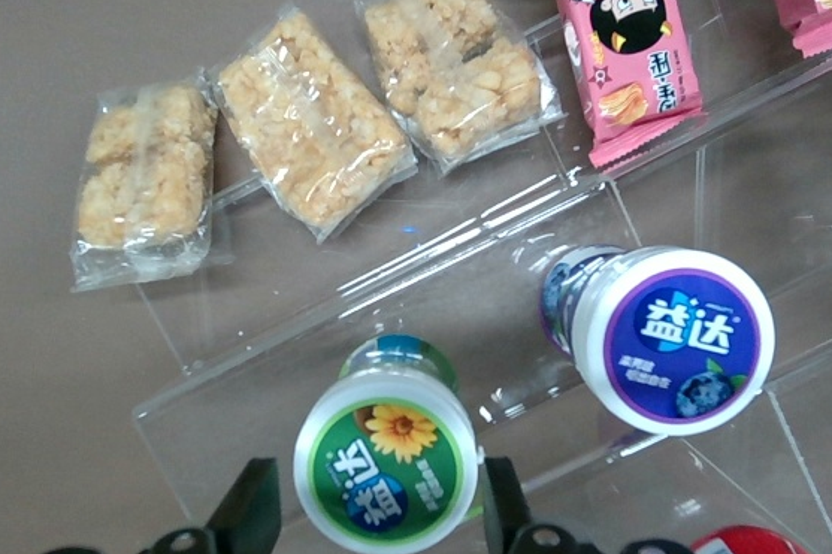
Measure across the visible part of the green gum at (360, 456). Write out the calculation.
Actual size: about 5.4 cm
Edges: (294, 479), (470, 419)
Size in the image = sqrt((470 - 294)^2 + (479 - 419)^2) = 186 px
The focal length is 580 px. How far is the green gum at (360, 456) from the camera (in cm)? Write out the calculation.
Depth = focal length * actual size / size in the image = 580 * 5.4 / 186 = 16.8 cm
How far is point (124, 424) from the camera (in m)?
0.342
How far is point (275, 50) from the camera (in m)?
0.297
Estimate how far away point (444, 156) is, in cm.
27.6
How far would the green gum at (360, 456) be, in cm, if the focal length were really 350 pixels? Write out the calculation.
Depth = focal length * actual size / size in the image = 350 * 5.4 / 186 = 10.2 cm
